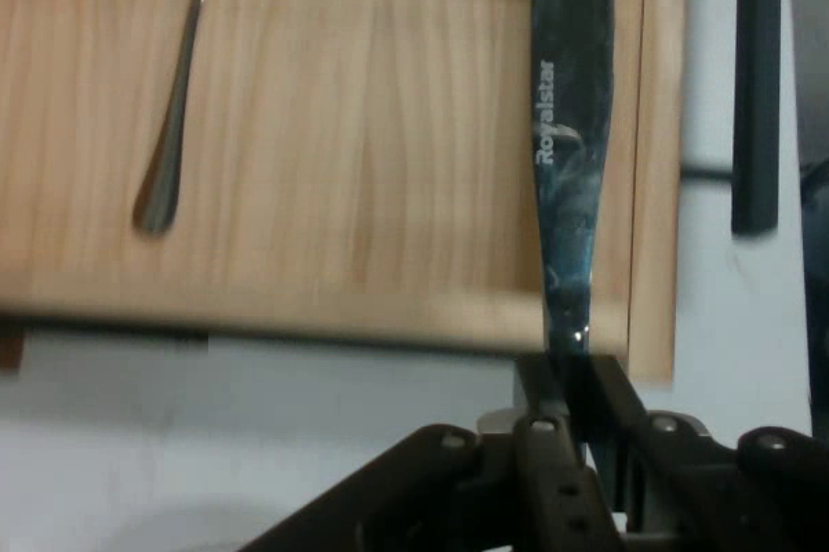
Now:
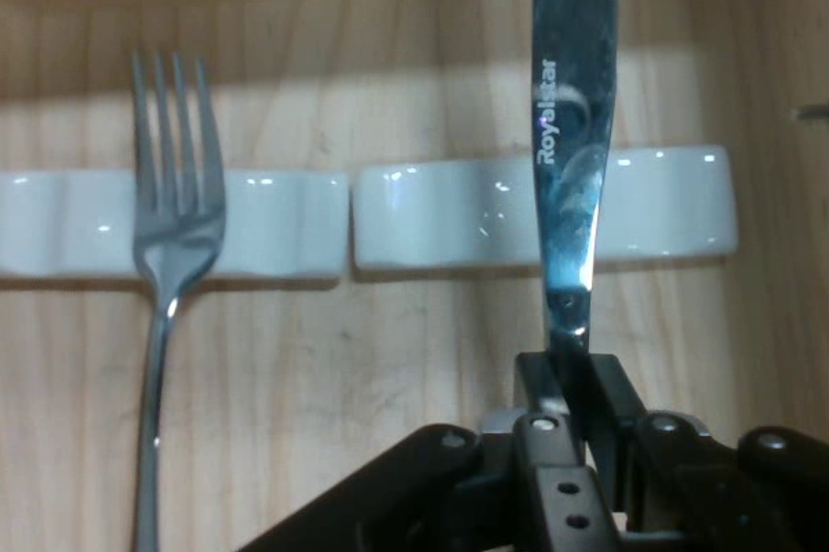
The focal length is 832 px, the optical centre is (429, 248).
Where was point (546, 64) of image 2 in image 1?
moved
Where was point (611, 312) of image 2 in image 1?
[465, 11]
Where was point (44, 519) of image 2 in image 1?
[121, 80]
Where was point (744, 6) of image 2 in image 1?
out of view
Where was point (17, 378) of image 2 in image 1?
[114, 1]
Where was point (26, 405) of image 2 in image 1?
[118, 16]
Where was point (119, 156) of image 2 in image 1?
out of view
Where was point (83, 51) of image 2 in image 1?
out of view
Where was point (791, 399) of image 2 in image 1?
hidden
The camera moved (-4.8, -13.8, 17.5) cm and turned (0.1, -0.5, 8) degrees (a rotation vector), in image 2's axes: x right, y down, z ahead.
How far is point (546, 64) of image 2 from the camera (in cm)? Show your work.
Same point in image 1: it moved, so can't triangulate
Depth by eye ≈ 17.5 cm
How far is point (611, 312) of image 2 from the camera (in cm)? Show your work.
Same point in image 1: (465, 11)
Lens distortion: small
Corrected for the turn = (465, 11) rotated by (-0.1, 0.5, -8) degrees = (439, 9)
Parallax in y = 9 − 312 = -303 px
Pixels from centre = 9 − 248 = -239 px
Depth = (focal length × move down − pixels from centre × move ahead) ÷ parallax = (832 × (-13.8) − (-239) × 17.5) ÷ (-303) = (-11481.6 − (-4182.5)) ÷ (-303) = -7299.1 ÷ (-303) = 24.1 cm
